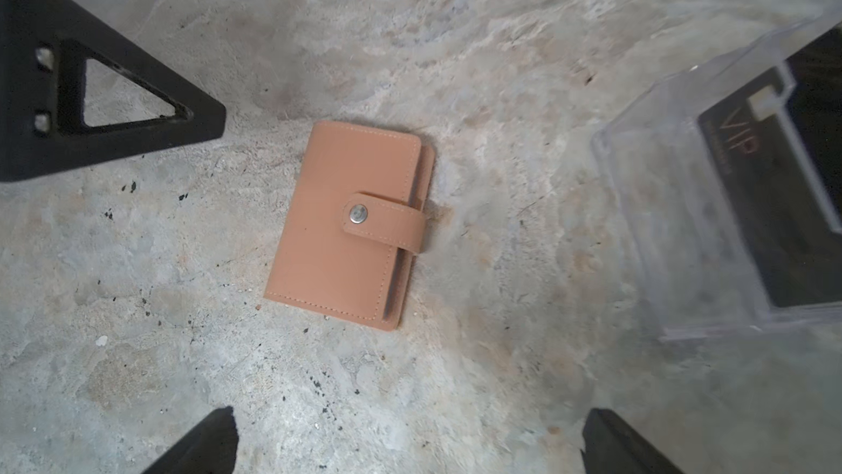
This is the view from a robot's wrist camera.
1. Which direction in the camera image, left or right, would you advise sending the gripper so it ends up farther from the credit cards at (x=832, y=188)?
left
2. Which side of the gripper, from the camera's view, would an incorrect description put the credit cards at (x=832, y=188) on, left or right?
left
